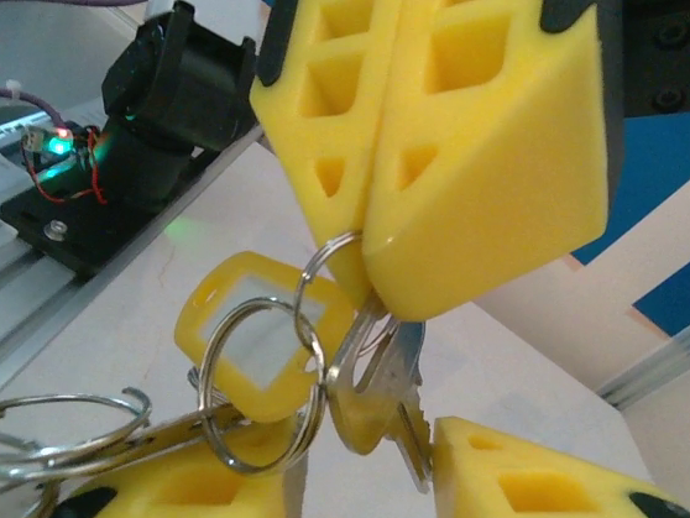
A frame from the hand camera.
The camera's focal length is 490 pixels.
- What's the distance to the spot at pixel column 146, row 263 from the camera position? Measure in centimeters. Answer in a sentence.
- The spot at pixel column 146, row 263 is at a depth of 35.9 centimetres.
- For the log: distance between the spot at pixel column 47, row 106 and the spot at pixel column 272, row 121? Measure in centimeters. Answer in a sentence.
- The distance from the spot at pixel column 47, row 106 to the spot at pixel column 272, row 121 is 41.2 centimetres.
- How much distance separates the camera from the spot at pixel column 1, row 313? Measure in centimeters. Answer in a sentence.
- In camera coordinates, the spot at pixel column 1, row 313 has a depth of 27.1 centimetres.
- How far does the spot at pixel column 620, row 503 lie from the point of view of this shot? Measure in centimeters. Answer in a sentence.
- As far as I can tell, the spot at pixel column 620, row 503 is 6.0 centimetres from the camera.
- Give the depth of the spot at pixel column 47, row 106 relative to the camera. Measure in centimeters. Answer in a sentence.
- Looking through the camera, the spot at pixel column 47, row 106 is about 39.9 centimetres away.
